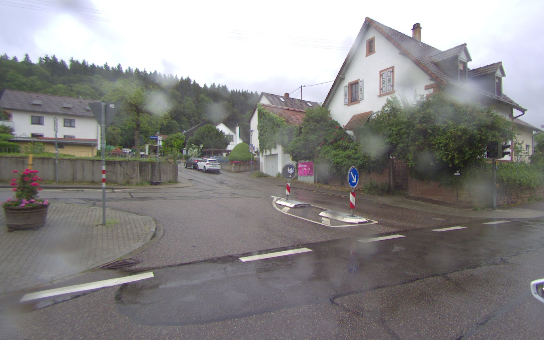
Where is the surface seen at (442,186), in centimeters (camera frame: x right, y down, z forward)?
(826, 66, 1363)

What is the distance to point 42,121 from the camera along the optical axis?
153ft

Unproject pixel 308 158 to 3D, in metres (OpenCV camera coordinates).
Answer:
(2.63, -1.02, 21.49)

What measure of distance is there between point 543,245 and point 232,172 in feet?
84.1

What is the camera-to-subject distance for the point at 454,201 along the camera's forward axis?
1318cm

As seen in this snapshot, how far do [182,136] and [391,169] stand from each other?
55.7m

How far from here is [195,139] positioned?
5215 cm

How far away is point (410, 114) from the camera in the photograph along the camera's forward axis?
13140 millimetres

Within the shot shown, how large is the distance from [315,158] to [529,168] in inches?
517

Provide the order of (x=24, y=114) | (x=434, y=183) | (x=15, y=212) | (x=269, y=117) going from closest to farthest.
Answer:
1. (x=15, y=212)
2. (x=434, y=183)
3. (x=269, y=117)
4. (x=24, y=114)

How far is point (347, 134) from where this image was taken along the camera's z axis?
20.0 meters

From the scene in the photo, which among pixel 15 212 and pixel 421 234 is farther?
pixel 421 234

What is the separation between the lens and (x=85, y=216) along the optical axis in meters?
7.23

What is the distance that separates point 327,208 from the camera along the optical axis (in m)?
9.24

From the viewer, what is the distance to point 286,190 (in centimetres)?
1185

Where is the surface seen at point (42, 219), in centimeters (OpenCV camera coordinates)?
(-536, 105, 646)

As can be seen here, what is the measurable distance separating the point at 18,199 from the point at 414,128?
1413 centimetres

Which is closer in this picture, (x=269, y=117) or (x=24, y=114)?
(x=269, y=117)

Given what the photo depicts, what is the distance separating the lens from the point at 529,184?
16.8 m

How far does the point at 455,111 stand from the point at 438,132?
1.28 metres

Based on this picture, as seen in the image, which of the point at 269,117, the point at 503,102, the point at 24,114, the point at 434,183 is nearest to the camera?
the point at 434,183

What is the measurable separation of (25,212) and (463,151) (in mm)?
14831

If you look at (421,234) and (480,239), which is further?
(421,234)
